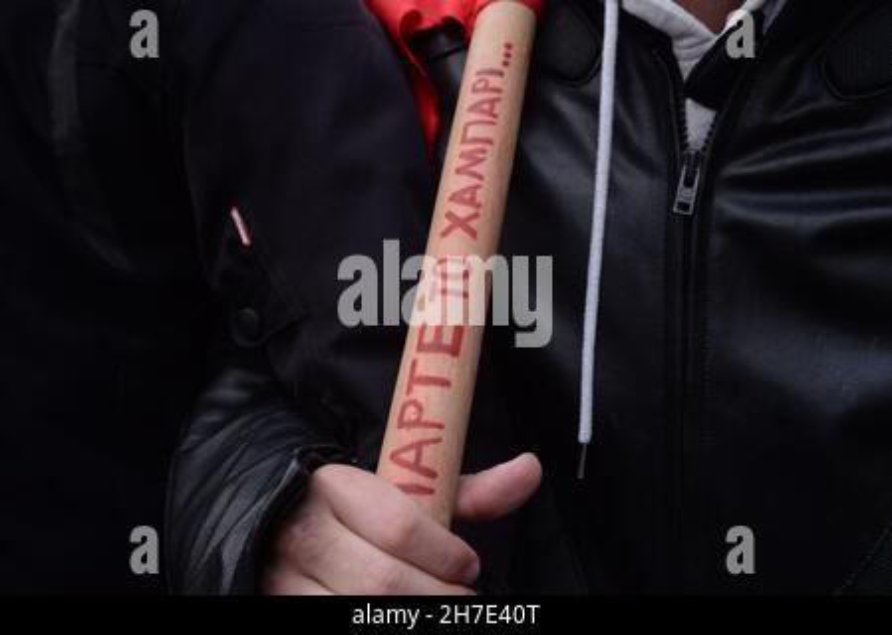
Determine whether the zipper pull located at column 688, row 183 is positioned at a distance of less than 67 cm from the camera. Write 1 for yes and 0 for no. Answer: 0
